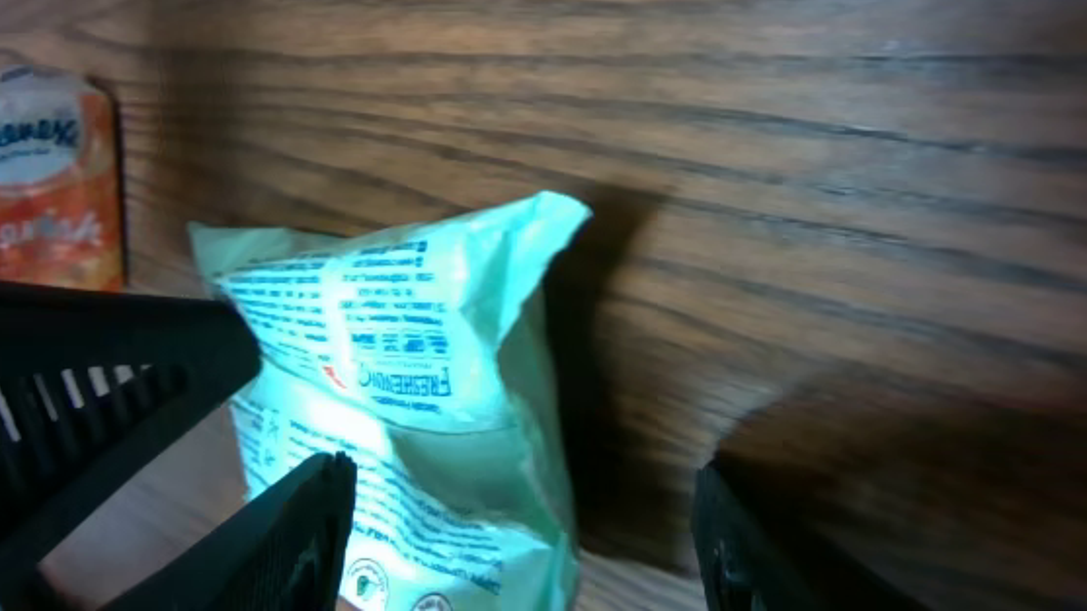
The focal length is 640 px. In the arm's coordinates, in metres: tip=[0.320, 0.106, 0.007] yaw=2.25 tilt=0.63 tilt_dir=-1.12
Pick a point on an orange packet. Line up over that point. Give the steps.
Orange packet: pixel (14, 203)
Where the gripper would land: (525, 489)
Error right in the picture ≈ -0.180 m
Error up in the picture ≈ 0.022 m
Picture right, in the arm's axes = (cos(yaw), sin(yaw)) = (cos(2.25), sin(2.25)) = (-0.628, 0.778)
Picture up, in the arm's axes = (-sin(yaw), cos(yaw)) = (-0.778, -0.628)
Move = error right × picture right + error up × picture up = -0.180 × (-0.628, 0.778) + 0.022 × (-0.778, -0.628) = (0.096, -0.154) m
Target = tip + move = (0.320, 0.106) + (0.096, -0.154) = (0.416, -0.048) m
Length of the move = √(0.096² + (-0.154)²) = 0.181 m
Lined up to begin with (within 0.02 m)? 0.181 ≥ 0.02, so no
